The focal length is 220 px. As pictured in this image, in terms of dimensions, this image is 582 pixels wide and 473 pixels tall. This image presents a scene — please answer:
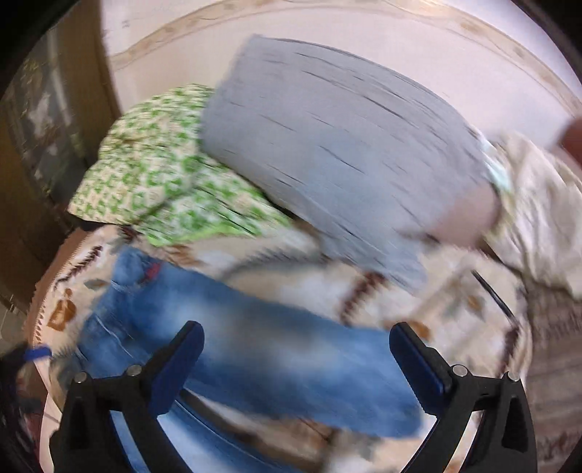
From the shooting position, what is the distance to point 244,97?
0.366 m

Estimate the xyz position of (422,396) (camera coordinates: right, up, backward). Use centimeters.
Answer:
(5.2, -5.6, -6.6)

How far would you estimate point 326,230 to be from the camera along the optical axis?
0.349 m

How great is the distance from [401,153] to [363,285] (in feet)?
0.729

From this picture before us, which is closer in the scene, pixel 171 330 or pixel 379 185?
pixel 171 330

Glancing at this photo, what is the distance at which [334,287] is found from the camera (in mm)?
353

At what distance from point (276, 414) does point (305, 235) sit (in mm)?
313

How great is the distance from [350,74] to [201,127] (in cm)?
33.6

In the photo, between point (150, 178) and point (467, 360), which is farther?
point (150, 178)

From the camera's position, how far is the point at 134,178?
0.389 metres

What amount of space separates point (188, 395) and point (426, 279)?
43.0 centimetres

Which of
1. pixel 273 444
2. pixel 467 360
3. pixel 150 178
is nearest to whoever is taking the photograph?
pixel 273 444

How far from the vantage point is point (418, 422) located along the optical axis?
182 millimetres

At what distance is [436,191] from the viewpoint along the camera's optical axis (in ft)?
1.033

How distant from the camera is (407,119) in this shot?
0.282 metres

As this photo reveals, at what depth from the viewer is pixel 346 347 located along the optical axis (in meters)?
0.261

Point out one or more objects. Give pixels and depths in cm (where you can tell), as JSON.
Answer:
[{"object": "grey pillow", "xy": [338, 146], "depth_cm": 31.5}, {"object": "jeans", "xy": [255, 335], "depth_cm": 28.0}, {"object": "pale cloth", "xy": [538, 211]}]

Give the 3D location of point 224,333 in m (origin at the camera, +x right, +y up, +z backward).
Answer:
(-0.093, -0.104, -0.280)
